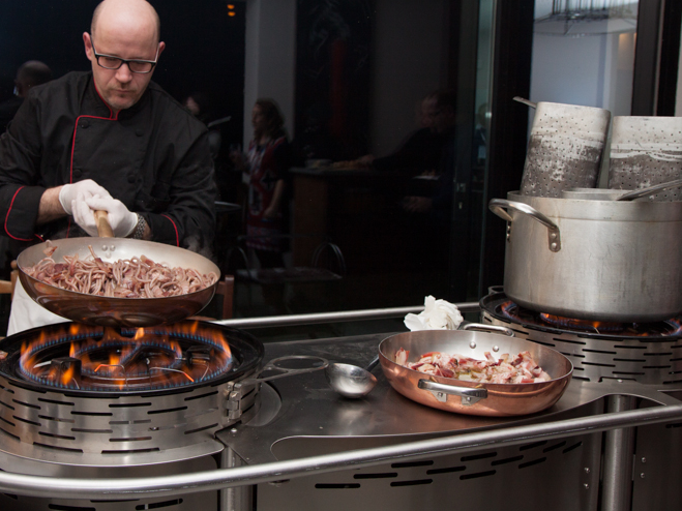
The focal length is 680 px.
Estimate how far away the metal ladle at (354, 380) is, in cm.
141.8
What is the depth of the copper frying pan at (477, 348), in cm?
137.6
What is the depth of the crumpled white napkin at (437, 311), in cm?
174.2
